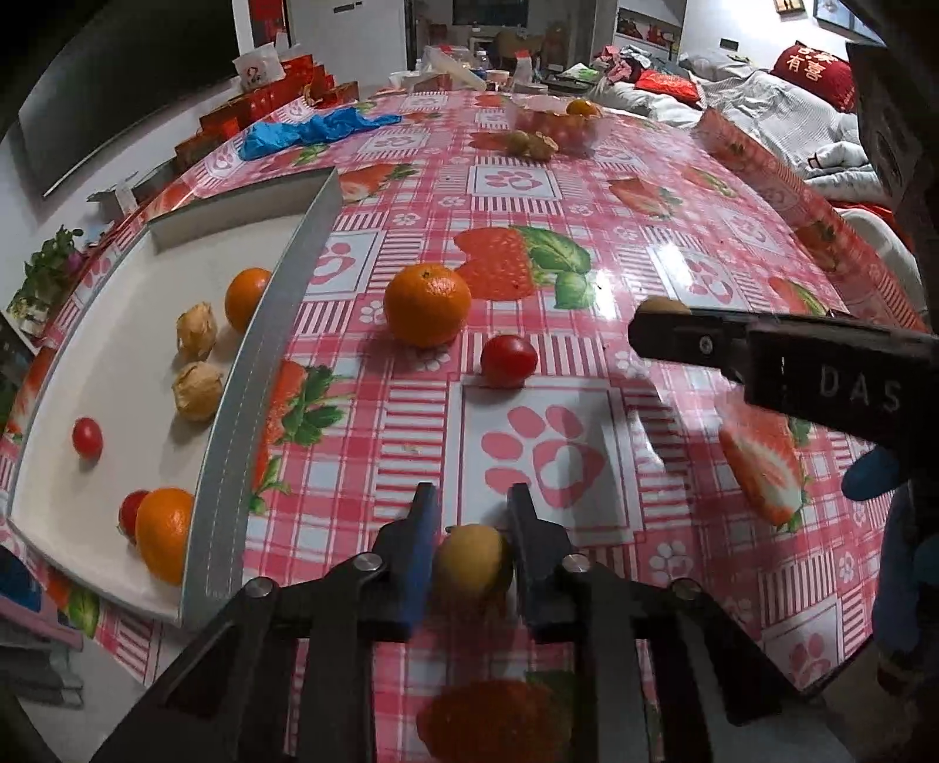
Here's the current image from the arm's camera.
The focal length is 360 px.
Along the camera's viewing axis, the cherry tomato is 14.4 cm out.
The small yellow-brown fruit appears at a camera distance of 9.5 cm.
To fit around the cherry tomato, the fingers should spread 2.4 cm.
